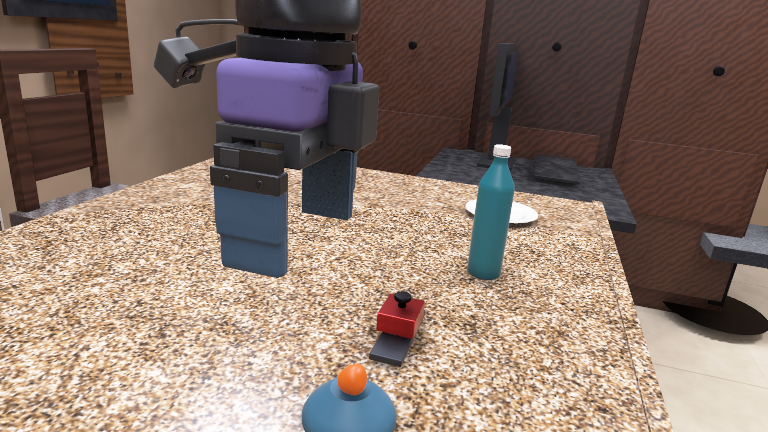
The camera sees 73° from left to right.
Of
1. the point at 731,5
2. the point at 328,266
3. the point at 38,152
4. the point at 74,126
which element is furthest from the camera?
the point at 731,5

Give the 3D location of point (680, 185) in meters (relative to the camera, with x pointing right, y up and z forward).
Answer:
(1.517, 0.156, 2.656)

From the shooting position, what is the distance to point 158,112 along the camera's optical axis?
3.77 metres

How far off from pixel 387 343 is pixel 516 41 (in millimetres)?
2287

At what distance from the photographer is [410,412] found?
0.68m

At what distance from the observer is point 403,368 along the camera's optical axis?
0.76 meters

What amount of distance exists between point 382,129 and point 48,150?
5.656ft

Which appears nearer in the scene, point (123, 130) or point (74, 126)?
point (74, 126)

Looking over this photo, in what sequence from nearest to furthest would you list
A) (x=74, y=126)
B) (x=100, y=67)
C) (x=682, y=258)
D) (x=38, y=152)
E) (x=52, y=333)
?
1. (x=52, y=333)
2. (x=38, y=152)
3. (x=74, y=126)
4. (x=682, y=258)
5. (x=100, y=67)

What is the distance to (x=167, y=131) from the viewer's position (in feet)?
12.77

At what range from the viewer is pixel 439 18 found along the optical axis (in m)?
2.76

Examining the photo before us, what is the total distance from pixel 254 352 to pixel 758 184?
8.969ft

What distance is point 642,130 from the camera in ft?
8.65

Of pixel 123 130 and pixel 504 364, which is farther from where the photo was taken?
pixel 123 130

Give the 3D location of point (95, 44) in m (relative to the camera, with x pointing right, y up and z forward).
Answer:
(-1.691, 1.005, 3.044)

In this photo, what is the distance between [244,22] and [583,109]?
8.798 ft

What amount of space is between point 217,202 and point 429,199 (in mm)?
1272

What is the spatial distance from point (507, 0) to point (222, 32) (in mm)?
2629

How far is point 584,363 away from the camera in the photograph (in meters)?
0.81

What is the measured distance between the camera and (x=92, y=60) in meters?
1.86

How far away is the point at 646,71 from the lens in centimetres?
255.1

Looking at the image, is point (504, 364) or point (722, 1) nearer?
point (504, 364)

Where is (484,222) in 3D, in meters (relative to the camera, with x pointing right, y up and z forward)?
(0.196, -0.013, 1.015)
